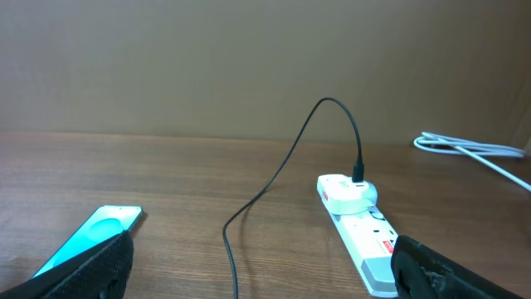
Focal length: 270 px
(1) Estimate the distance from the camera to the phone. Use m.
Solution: 0.37 metres.
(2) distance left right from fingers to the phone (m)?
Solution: Left by 0.21 metres.
